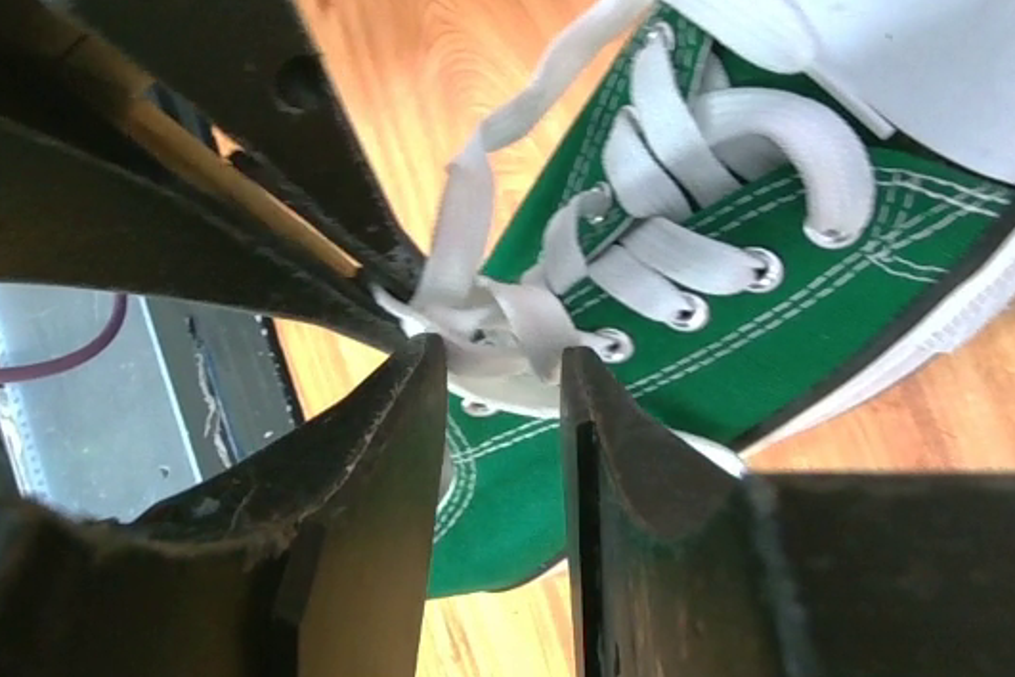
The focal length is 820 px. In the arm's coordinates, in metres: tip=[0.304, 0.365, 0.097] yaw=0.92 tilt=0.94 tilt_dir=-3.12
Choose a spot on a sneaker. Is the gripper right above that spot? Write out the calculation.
Sneaker: at (842, 153)
Where the gripper would land: (589, 323)
Offset right in the picture ≈ 0.047 m
Offset up in the picture ≈ 0.036 m
Picture right, in the arm's axes = (cos(yaw), sin(yaw)) = (cos(0.92), sin(0.92)) = (0.606, 0.796)
Picture up, in the arm's axes = (-sin(yaw), cos(yaw)) = (-0.796, 0.606)
Move = offset right × picture right + offset up × picture up = 0.047 × (0.606, 0.796) + 0.036 × (-0.796, 0.606) = (0.000, 0.059) m
Target = tip + move = (0.304, 0.365) + (0.000, 0.059) = (0.304, 0.424) m
Length of the move = √(0.000² + 0.059²) = 0.059 m
Lined up (within 0.02 m)? 0.059 ≥ 0.02, so no
